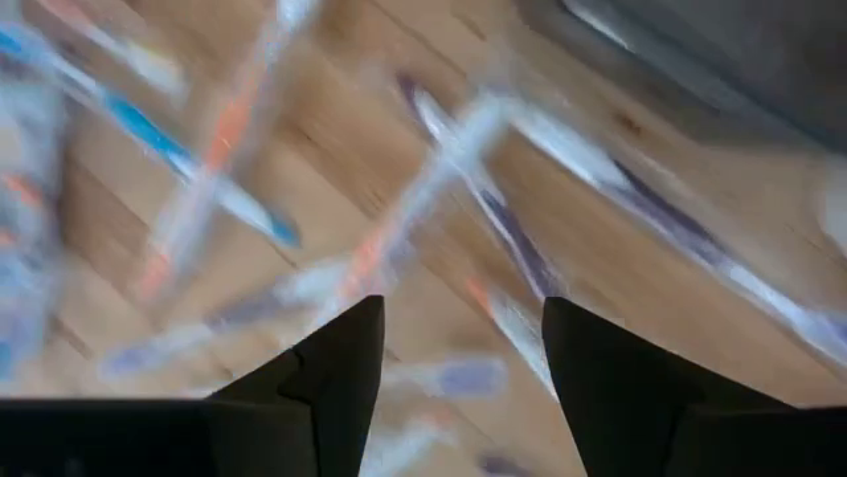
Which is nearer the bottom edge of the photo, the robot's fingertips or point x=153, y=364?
Point x=153, y=364
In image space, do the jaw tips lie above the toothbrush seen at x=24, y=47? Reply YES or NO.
NO
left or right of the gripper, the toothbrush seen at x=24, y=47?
Left
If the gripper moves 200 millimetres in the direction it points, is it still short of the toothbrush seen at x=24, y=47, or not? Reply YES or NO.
NO
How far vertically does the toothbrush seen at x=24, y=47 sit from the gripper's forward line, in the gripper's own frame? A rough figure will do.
71 millimetres up
